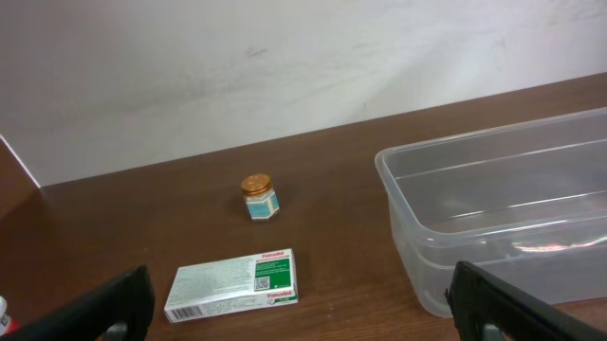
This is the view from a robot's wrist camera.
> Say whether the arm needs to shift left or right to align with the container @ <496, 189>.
Right
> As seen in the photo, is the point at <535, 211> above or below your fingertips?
Above
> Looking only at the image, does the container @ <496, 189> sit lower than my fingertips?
No
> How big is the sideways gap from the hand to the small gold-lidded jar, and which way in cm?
5.8 cm to the left
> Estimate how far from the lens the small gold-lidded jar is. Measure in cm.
38.9 cm
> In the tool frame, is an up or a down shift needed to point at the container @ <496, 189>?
Down
